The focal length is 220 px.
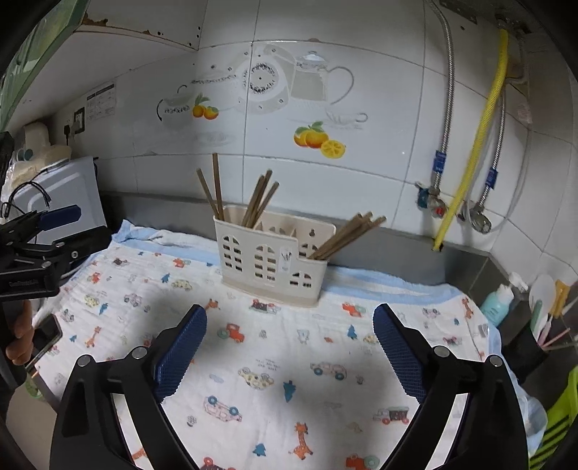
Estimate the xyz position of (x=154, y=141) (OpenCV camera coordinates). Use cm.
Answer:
(-32.7, -25.4, 42.7)

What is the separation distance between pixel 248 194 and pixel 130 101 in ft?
1.390

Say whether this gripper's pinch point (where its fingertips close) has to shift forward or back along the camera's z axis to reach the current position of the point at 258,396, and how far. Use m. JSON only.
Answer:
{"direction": "forward", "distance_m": 0.117}

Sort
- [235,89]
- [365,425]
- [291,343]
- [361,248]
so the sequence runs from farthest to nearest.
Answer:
[361,248] > [235,89] > [291,343] > [365,425]

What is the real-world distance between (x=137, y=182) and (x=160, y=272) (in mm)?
284

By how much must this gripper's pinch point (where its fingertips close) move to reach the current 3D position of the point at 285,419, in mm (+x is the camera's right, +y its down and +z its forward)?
(-5, 185, 90)

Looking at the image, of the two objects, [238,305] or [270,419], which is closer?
[270,419]

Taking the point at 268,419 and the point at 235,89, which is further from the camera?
the point at 235,89

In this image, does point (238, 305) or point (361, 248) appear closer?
point (238, 305)

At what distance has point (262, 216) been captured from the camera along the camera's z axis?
1.269 ft

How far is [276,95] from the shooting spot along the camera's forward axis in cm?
34.8

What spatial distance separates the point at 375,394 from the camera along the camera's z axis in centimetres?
25.0

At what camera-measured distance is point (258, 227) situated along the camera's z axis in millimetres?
390

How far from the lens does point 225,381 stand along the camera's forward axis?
10.14 inches

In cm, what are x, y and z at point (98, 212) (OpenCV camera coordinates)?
(-53.8, -9.6, 45.4)

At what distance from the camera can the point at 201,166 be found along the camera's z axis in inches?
17.62

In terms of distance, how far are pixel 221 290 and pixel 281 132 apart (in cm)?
32.3

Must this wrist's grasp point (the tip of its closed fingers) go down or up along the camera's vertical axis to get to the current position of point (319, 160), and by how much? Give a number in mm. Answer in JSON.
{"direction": "up", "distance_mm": 201}

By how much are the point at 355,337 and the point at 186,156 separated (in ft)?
1.663

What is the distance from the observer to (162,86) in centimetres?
35.0

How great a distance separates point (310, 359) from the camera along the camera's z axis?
30.2 centimetres

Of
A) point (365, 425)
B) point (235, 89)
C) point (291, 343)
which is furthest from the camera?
point (235, 89)

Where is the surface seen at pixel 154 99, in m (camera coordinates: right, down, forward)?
(-0.318, -0.345, 0.368)

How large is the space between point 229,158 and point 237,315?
12.26 inches

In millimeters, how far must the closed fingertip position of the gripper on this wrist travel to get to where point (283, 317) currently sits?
253

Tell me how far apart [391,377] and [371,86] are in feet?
1.625

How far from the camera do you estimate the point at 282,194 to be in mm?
454
